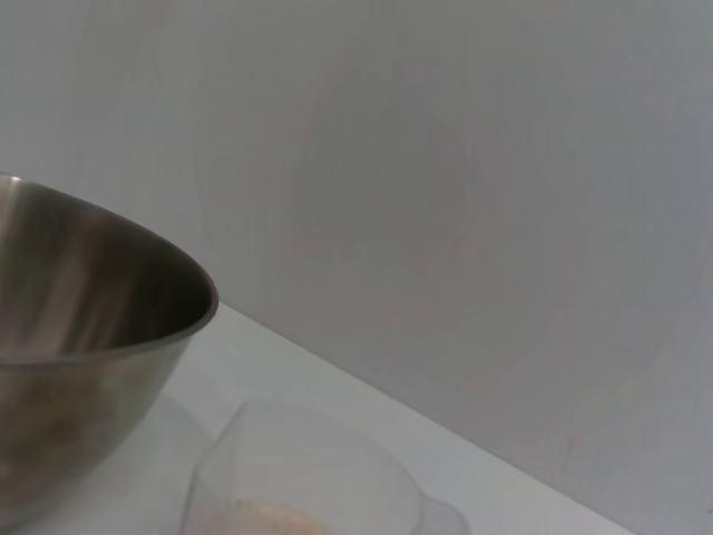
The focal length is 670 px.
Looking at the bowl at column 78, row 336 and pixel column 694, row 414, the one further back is pixel column 694, row 414.
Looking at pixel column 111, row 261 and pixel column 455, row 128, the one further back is pixel column 455, row 128.
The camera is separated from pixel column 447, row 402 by 47.3 cm.
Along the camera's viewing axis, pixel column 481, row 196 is 44.3 cm out.
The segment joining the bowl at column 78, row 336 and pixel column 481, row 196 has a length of 25.7 cm.
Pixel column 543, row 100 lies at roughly 41.6 cm from the camera.
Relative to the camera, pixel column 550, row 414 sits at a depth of 43.6 cm.
